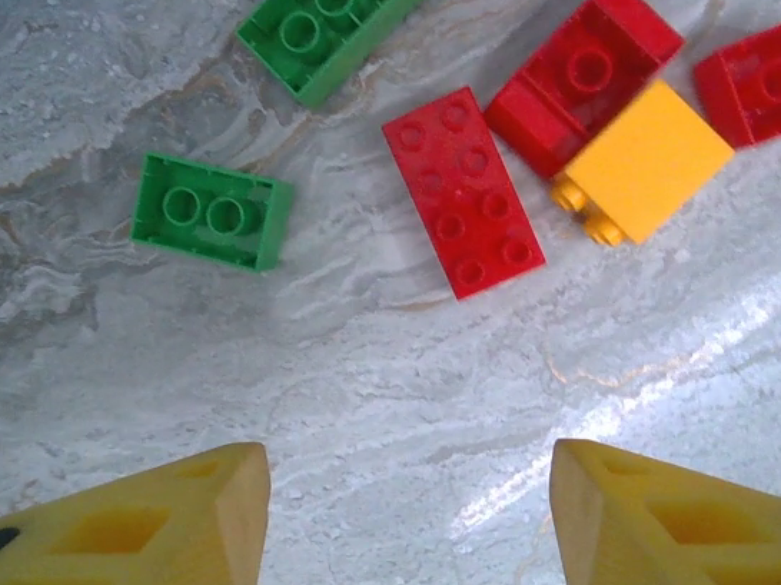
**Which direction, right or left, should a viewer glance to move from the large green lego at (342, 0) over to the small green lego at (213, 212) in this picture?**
left

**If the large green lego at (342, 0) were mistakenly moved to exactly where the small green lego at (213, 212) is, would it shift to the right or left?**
left

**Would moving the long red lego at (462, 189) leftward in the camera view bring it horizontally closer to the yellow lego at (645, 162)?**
no

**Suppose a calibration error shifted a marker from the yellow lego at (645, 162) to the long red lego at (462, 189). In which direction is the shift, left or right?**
left

